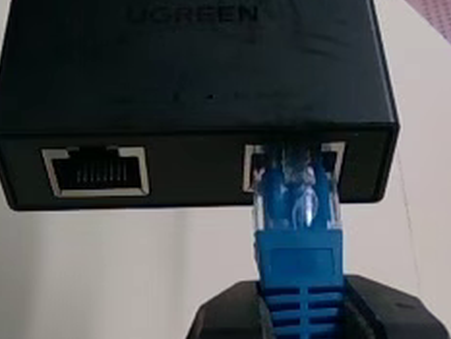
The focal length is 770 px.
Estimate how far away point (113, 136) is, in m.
0.118
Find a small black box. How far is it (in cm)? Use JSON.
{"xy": [167, 51], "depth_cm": 12.4}
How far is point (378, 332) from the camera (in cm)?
8.2
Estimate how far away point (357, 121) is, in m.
0.117
